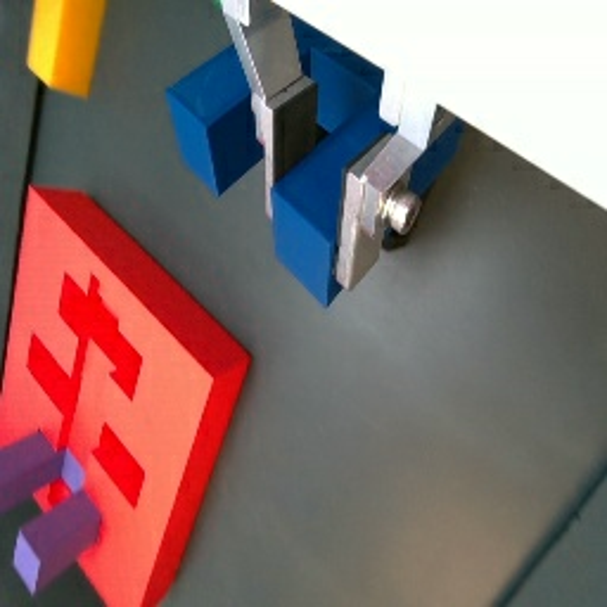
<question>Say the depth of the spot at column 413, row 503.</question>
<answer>Around 26 centimeters</answer>
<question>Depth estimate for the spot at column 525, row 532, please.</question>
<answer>Around 23 centimeters</answer>
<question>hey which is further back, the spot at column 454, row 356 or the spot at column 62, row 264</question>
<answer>The spot at column 62, row 264</answer>
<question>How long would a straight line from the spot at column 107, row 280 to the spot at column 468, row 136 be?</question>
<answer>Around 28 centimeters</answer>
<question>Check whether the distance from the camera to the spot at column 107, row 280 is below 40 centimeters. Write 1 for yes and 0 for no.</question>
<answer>1</answer>
